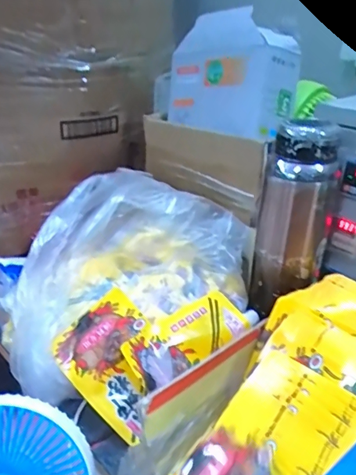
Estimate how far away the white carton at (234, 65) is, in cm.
69.4
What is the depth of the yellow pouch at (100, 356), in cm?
55.1
